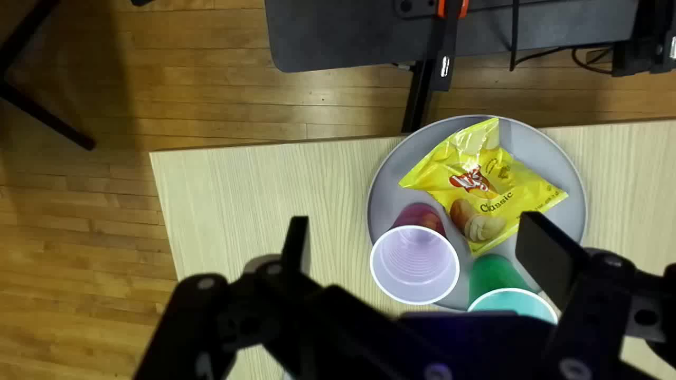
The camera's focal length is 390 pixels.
How far does the camera sit from the point at x=184, y=101 (m)? 1.39m
how far apart the point at x=186, y=123 and the point at x=384, y=183
Use m. 1.12m
depth from camera for the point at x=221, y=39
Use m. 1.30m
i need the depth for the point at x=186, y=123
Use m. 1.41m
Would the point at x=609, y=139 be farther from the viewpoint than the point at x=85, y=277? Answer yes or no. No
distance from camera to the point at x=640, y=53 (m)? 0.42m
How far off is the point at x=384, y=183 from whoever took this picture (m)? 0.51m
